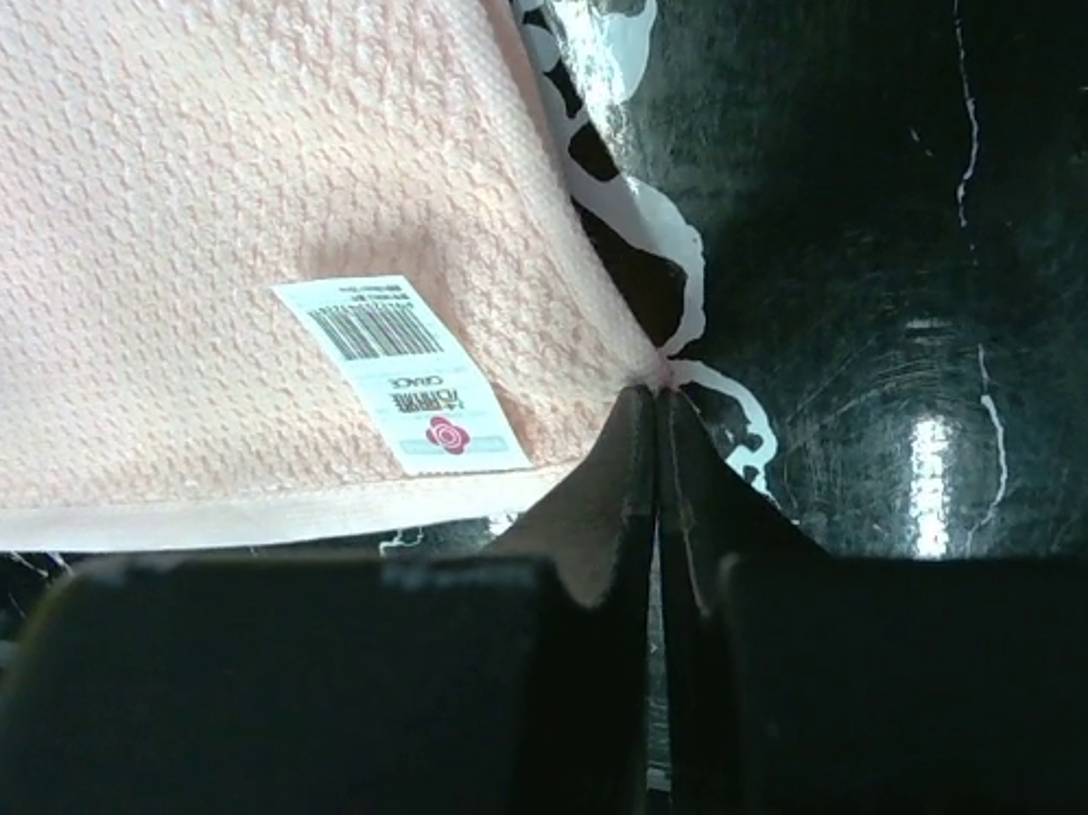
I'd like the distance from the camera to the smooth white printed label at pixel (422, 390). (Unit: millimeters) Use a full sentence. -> The camera is separated from the smooth white printed label at pixel (422, 390) by 163 mm.
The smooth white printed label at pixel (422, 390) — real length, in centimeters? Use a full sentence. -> The longest side of the smooth white printed label at pixel (422, 390) is approximately 4.7 cm.
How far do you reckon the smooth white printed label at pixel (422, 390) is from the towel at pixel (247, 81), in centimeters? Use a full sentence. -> From the smooth white printed label at pixel (422, 390) to the towel at pixel (247, 81) it is 6.2 cm.
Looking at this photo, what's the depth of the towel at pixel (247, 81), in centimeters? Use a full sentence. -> The towel at pixel (247, 81) has a depth from the camera of 13.6 cm.
